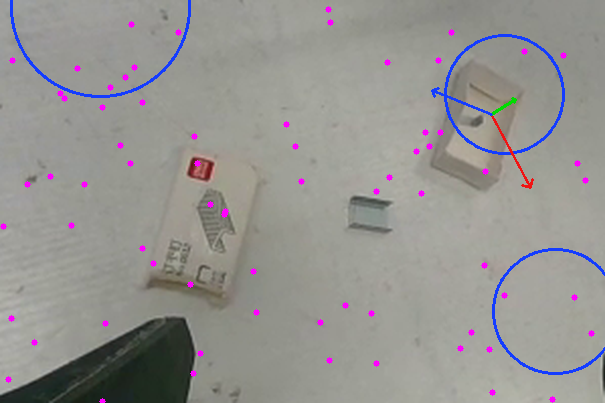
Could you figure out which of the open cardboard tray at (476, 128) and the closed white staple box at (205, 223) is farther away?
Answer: the open cardboard tray
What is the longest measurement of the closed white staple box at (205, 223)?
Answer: 2.0 inches
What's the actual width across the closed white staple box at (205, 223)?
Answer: 1.2 inches
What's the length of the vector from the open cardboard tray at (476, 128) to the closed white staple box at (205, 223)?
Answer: 5.7 inches
